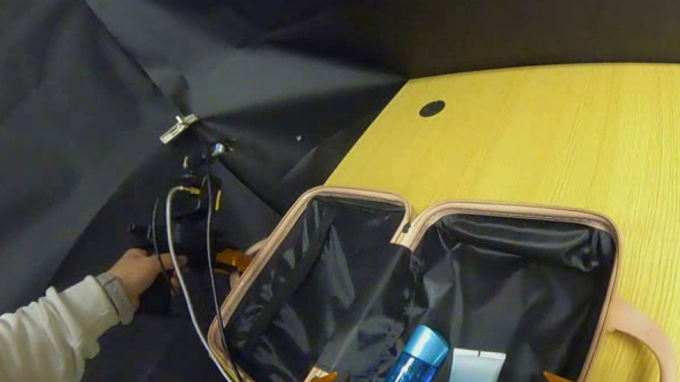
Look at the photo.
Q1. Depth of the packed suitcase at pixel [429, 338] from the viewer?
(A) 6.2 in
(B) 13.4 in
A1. (B) 13.4 in

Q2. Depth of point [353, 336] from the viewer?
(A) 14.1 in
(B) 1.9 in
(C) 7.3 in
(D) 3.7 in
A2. (A) 14.1 in

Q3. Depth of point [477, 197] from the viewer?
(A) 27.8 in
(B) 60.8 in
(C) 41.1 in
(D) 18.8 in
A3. (D) 18.8 in

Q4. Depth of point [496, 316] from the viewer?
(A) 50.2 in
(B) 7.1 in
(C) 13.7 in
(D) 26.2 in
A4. (C) 13.7 in

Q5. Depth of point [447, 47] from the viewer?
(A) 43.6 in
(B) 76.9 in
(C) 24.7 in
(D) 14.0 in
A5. (C) 24.7 in

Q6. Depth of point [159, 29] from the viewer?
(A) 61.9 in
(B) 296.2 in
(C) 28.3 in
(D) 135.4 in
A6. (C) 28.3 in

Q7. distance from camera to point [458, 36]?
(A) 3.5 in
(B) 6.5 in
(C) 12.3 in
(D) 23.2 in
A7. (D) 23.2 in

